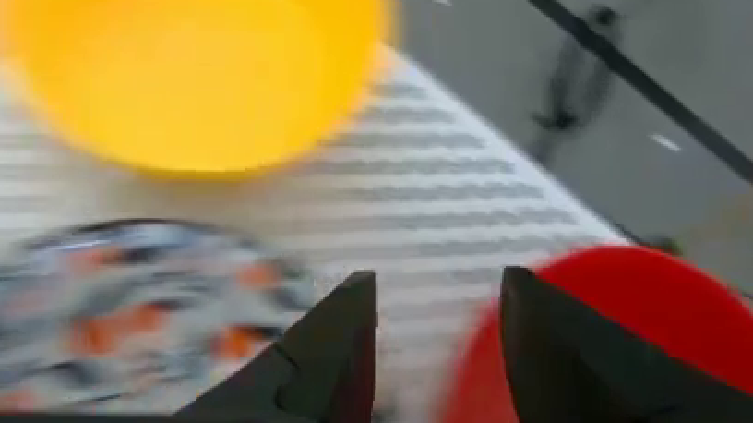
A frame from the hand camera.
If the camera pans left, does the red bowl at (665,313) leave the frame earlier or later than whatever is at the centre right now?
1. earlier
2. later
1
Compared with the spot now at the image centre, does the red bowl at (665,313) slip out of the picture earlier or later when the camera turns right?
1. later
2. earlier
1
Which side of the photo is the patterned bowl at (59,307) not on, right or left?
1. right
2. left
1
